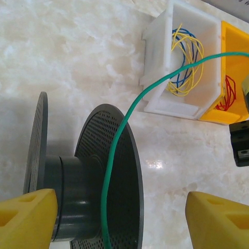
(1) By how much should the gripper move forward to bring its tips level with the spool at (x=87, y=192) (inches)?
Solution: 2.7
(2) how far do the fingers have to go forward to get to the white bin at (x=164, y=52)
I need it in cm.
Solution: 26.0
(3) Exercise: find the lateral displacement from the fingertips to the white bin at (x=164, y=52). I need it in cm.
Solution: 6.5 right
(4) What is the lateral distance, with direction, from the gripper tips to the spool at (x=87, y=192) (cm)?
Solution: 3.0 left
